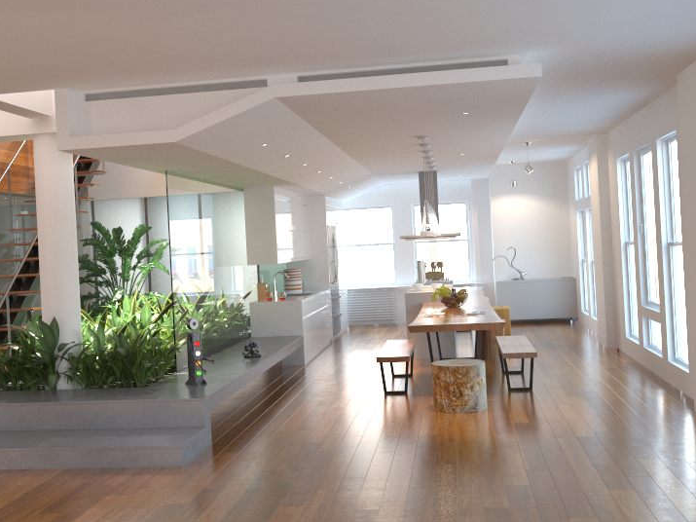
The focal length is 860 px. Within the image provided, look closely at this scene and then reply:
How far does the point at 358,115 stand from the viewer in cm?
699

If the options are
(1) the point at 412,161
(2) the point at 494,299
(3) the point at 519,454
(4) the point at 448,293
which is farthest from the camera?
(2) the point at 494,299

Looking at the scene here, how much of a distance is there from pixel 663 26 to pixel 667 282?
12.0ft

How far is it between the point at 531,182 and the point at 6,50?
11.3 m

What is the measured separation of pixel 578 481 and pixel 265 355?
4386mm

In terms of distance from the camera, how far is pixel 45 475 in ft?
19.4

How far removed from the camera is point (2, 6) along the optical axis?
4062 millimetres

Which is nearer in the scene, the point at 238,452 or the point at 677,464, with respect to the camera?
the point at 677,464

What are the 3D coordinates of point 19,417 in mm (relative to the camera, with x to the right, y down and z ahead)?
(-2586, 1231, 6762)

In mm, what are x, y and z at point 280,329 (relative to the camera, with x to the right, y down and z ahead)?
(-850, 865, 10902)

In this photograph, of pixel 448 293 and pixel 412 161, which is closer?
pixel 448 293

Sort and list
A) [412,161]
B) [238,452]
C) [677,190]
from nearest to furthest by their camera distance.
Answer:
[238,452]
[677,190]
[412,161]

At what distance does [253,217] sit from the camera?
10.9 m

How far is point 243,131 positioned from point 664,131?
3971 mm

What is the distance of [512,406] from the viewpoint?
7580mm

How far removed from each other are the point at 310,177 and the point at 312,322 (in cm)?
210

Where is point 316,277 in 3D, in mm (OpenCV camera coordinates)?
(-484, 247, 13364)

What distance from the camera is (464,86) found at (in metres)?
5.92

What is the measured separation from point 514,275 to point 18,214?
28.1 ft

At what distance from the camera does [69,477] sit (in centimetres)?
584

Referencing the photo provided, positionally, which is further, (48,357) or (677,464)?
(48,357)

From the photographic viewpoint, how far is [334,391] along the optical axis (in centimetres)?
876

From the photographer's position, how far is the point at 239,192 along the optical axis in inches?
424
